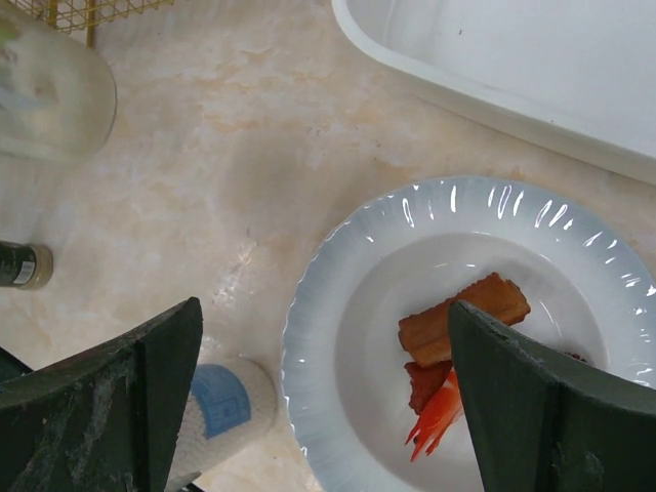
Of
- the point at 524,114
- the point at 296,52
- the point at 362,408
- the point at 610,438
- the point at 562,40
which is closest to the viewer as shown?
the point at 610,438

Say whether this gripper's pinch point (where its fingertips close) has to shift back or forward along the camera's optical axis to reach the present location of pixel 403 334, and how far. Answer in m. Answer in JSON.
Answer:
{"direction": "forward", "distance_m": 0.115}

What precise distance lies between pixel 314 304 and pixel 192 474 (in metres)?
0.109

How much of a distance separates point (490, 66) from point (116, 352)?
11.42 inches

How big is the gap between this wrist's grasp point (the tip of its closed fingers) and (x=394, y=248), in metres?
0.125

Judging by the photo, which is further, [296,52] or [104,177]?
[104,177]

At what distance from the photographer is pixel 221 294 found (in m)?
0.327

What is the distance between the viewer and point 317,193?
12.53 inches

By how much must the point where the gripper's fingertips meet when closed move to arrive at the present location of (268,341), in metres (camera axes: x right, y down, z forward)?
(-0.041, 0.046, 0.162)

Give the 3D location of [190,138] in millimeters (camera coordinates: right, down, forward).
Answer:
(-110, -85, 355)

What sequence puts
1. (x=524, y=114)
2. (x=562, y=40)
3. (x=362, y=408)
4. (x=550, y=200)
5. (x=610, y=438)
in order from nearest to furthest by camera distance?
1. (x=610, y=438)
2. (x=524, y=114)
3. (x=550, y=200)
4. (x=362, y=408)
5. (x=562, y=40)

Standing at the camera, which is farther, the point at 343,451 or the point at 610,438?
the point at 343,451

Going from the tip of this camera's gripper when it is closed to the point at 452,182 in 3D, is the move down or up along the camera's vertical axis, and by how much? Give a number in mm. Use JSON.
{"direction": "up", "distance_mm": 58}

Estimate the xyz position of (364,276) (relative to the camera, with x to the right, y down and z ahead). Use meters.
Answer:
(0.022, 0.018, 0.268)

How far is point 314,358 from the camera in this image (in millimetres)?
264

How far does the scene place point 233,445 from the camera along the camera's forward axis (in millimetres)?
246

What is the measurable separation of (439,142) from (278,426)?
222 mm

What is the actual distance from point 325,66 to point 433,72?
12.9 cm

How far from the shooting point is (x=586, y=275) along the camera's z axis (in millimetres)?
231

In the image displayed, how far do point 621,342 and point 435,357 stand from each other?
0.095 m

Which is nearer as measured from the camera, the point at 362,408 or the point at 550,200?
the point at 550,200

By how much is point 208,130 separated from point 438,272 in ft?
0.688

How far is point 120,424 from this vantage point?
92 mm

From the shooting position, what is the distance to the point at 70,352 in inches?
14.01

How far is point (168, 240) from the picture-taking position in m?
0.346

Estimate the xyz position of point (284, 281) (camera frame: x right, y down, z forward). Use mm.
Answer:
(-31, 25, 315)

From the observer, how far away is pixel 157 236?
1.147ft
